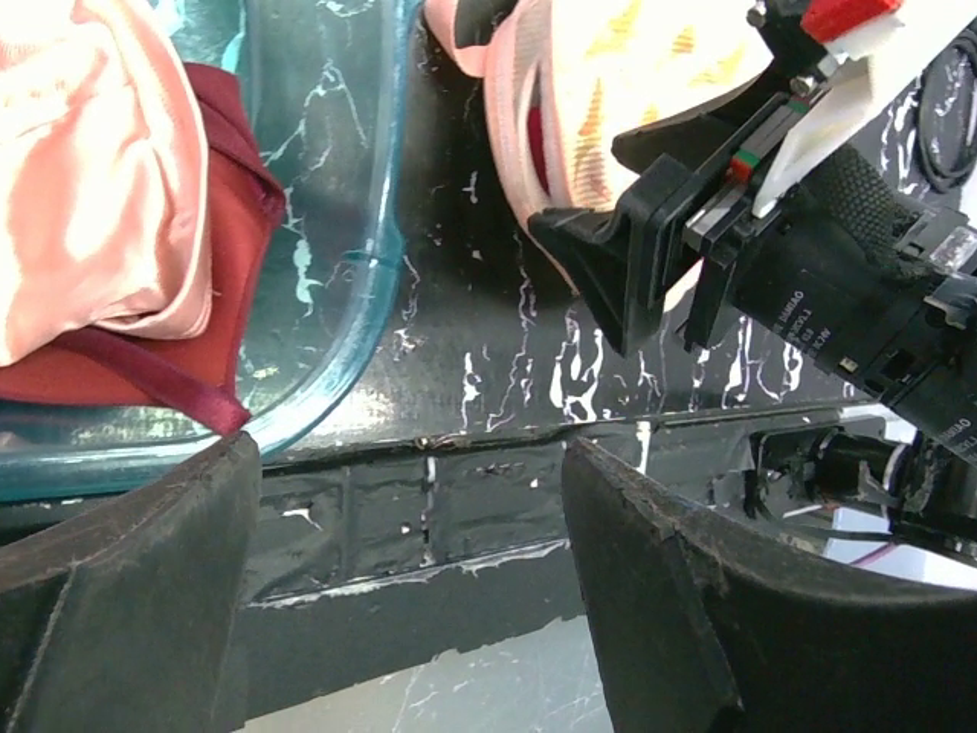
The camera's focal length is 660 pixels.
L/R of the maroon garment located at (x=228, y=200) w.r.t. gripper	left
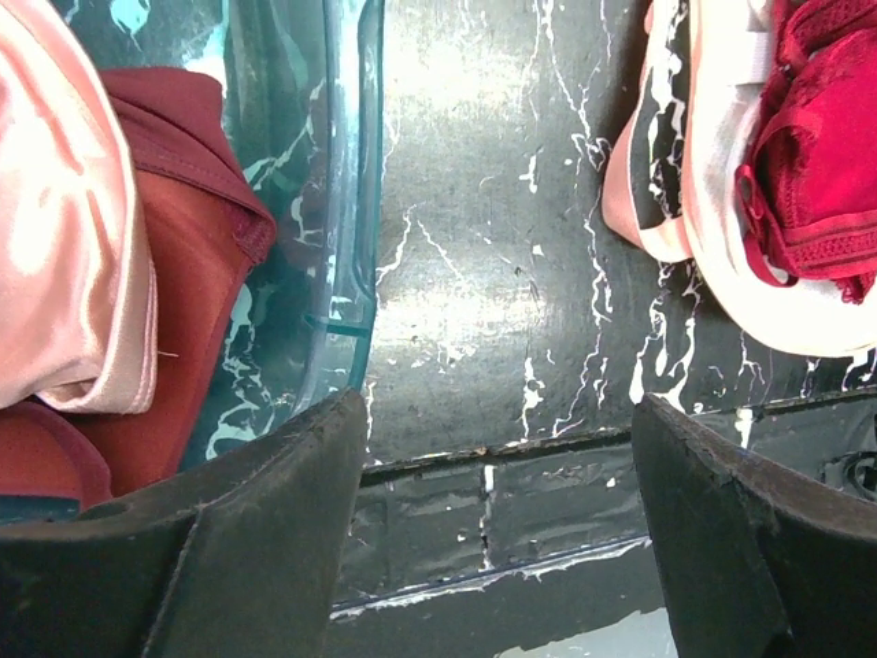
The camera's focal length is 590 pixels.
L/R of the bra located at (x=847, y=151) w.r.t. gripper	right
